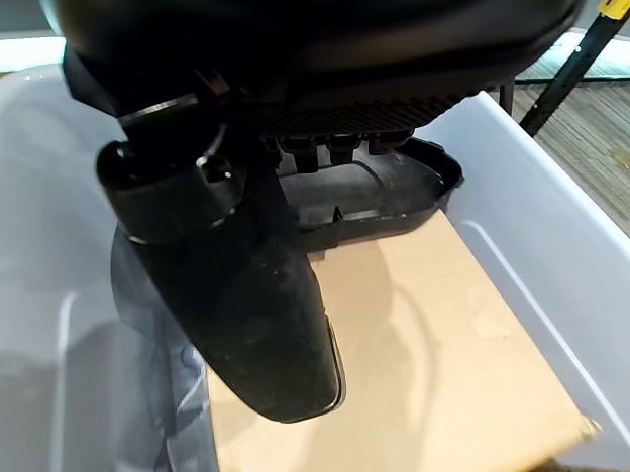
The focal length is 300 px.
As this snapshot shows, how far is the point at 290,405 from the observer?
8.5 cm

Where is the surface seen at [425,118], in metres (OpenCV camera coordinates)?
(0.023, -0.025, 0.065)

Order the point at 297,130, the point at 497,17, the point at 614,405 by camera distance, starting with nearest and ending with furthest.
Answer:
the point at 497,17 < the point at 297,130 < the point at 614,405

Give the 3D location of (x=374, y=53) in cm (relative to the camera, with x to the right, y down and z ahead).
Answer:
(0.9, -2.8, 4.7)

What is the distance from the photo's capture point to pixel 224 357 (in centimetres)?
6.9

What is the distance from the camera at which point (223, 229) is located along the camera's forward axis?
0.054 meters

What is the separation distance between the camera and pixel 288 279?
6.3 centimetres

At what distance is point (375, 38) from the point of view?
4.5 centimetres

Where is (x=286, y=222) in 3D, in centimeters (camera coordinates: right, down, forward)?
(-0.6, -0.3, 6.3)

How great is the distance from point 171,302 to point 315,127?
0.047m

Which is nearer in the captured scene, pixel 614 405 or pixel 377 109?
pixel 377 109

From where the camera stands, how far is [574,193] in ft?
0.656

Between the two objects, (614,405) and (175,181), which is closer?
(175,181)

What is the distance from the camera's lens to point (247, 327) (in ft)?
0.215

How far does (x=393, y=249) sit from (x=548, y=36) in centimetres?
18.6

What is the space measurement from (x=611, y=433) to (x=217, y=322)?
0.826 feet

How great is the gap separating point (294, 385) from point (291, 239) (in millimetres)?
42

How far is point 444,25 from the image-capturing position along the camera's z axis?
45 mm

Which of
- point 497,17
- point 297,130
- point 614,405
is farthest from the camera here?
point 614,405

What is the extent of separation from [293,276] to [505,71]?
0.052m

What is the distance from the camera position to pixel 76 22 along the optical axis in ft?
0.138

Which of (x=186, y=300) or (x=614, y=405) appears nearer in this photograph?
(x=186, y=300)

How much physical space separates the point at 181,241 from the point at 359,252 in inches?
6.82
